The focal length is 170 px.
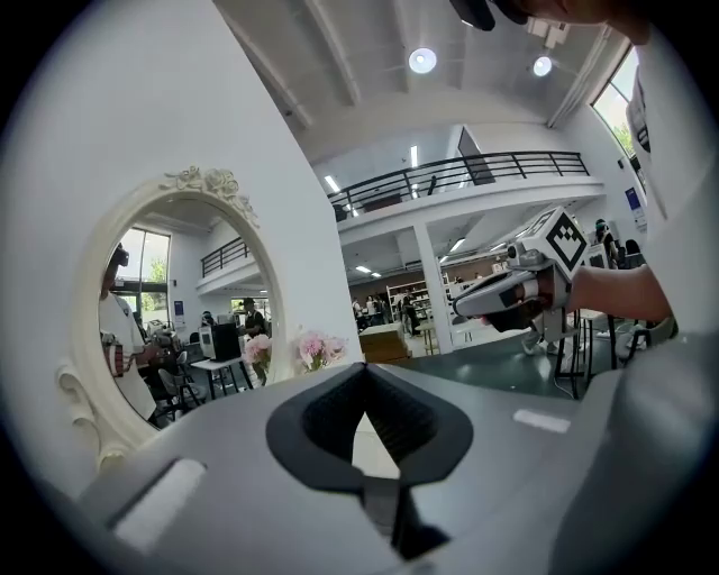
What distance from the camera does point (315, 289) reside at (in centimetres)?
75.4

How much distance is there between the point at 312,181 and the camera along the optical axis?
1.006 metres

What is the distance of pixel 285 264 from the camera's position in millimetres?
571

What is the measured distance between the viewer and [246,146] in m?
0.420

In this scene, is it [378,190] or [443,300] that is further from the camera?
[378,190]

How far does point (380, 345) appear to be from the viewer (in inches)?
120.46

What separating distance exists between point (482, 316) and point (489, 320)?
18mm

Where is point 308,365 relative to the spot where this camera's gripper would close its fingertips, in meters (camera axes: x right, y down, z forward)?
(-0.172, 0.192, 0.369)

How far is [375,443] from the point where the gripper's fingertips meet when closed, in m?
0.433

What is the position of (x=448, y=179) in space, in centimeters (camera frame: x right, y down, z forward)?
(195.5, -240.3, 321.4)

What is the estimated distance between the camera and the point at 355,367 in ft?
0.332

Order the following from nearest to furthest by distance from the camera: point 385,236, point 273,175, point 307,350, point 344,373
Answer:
point 344,373, point 307,350, point 273,175, point 385,236

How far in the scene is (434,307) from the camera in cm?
273.4

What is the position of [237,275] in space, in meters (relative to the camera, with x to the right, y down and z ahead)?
(-3.072, -0.245, 3.655)

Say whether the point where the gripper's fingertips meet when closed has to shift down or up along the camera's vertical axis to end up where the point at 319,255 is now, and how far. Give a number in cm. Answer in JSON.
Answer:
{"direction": "up", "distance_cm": 21.7}

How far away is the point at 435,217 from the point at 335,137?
294.4 centimetres

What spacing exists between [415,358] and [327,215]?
269.2cm

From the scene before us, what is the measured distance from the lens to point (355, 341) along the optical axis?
3.850 feet

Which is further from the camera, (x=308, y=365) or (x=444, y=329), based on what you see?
(x=444, y=329)

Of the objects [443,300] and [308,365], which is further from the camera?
[443,300]

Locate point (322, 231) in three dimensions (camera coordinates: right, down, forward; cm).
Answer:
(-24.4, -33.8, 102.4)

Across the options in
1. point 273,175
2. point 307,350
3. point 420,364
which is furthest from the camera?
point 420,364

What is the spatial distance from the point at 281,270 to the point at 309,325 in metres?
0.239

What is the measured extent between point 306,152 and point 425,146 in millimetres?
3001

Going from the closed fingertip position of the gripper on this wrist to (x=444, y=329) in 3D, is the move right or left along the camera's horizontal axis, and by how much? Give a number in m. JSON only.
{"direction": "right", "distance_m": 1.405}

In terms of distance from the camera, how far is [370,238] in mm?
3057

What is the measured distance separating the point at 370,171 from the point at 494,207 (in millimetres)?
3272
